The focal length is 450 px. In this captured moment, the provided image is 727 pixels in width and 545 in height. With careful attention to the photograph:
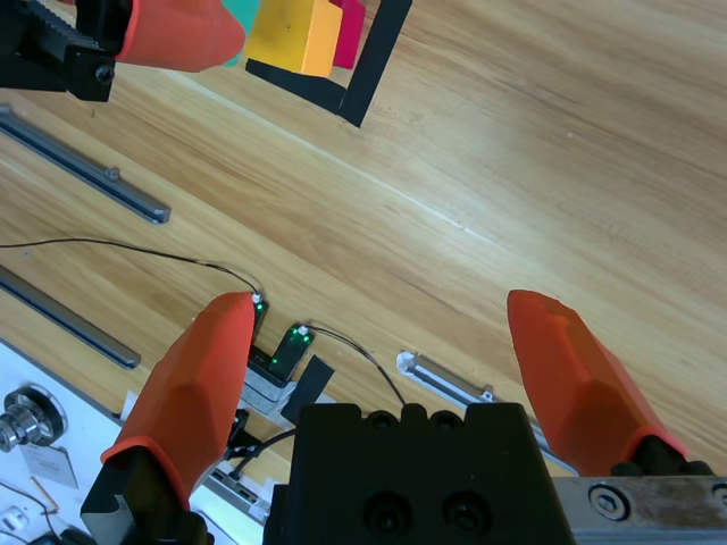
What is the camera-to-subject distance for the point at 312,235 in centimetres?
37.1

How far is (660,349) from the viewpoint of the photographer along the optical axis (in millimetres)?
310

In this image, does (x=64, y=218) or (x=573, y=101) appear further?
(x=64, y=218)

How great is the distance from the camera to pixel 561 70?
27.2cm

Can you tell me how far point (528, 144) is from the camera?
0.293 m

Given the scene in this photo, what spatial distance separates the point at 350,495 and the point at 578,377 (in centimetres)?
6.4

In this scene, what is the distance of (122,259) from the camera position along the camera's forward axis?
45.4 cm

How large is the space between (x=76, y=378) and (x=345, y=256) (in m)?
0.417

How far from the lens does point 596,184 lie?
0.944 feet

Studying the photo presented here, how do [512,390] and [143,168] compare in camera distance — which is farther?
[143,168]

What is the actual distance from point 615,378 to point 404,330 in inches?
10.85

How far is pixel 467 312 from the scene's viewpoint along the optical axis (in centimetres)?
34.9

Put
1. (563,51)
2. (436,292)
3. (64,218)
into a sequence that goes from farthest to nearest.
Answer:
(64,218)
(436,292)
(563,51)

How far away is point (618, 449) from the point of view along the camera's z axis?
0.094 metres

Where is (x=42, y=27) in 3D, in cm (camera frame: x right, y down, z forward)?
(-9.5, -7.5, 13.0)

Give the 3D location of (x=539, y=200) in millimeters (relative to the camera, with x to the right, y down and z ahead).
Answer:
(120, -56, 303)

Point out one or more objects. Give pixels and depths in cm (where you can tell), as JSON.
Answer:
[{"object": "cable", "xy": [136, 248]}, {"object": "yellow cube", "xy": [292, 34], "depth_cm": 24.1}]

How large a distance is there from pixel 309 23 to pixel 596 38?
16.9 cm
